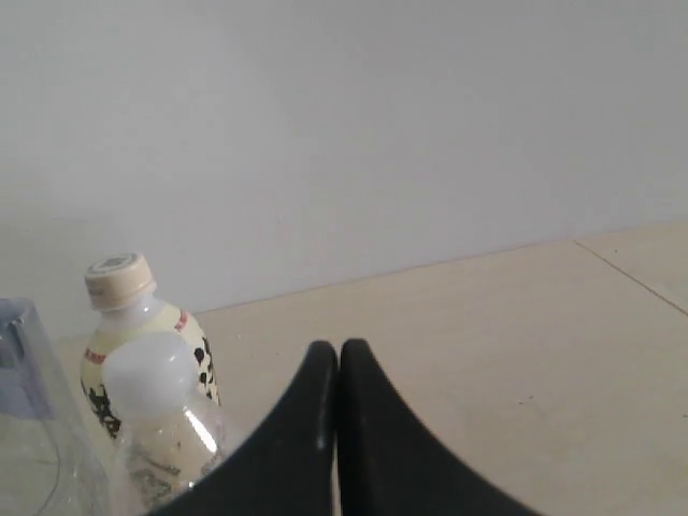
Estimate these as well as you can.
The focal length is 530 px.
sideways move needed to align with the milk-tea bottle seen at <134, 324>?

Left 9.9 centimetres.

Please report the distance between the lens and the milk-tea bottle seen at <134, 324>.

26.0 centimetres.

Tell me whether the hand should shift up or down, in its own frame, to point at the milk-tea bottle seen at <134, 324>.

Down.

